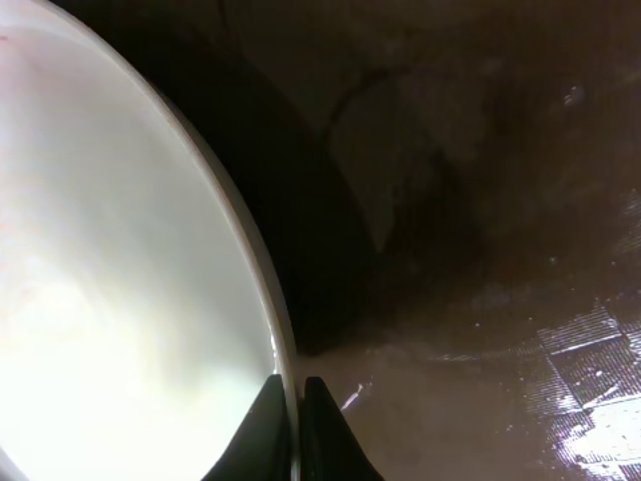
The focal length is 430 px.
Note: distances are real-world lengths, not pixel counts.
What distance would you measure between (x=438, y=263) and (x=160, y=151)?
0.070 m

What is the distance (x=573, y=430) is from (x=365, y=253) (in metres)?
0.055

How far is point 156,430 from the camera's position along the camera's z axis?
0.129 meters

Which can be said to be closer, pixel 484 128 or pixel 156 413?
pixel 484 128

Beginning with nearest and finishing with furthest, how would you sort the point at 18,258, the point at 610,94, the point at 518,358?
the point at 610,94
the point at 518,358
the point at 18,258

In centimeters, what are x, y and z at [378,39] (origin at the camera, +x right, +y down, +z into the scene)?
(1.0, -3.6, 7.9)

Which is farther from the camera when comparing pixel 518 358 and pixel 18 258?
pixel 18 258

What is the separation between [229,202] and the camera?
0.096 m

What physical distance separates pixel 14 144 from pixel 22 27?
3.4cm

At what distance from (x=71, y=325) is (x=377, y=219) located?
105 mm

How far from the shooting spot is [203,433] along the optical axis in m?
0.121

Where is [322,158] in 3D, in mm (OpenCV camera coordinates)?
(0, -17, 91)

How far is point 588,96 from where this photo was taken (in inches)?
2.77

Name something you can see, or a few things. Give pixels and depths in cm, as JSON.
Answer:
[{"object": "plate", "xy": [71, 267], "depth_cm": 12.7}]

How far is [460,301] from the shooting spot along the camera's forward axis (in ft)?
0.295

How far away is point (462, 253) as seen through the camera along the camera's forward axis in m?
0.086

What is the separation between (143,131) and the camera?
10.4cm

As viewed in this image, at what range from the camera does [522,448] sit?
0.314ft
